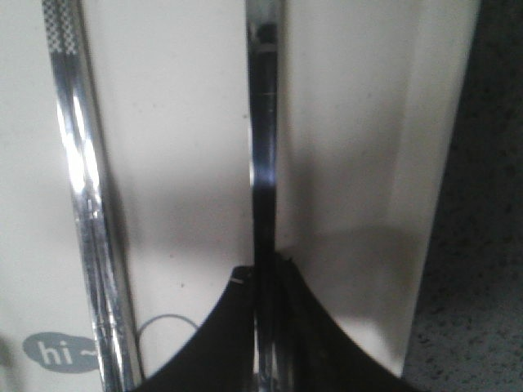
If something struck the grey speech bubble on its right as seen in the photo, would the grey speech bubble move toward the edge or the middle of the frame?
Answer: The edge.
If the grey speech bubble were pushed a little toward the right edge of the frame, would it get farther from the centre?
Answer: No.
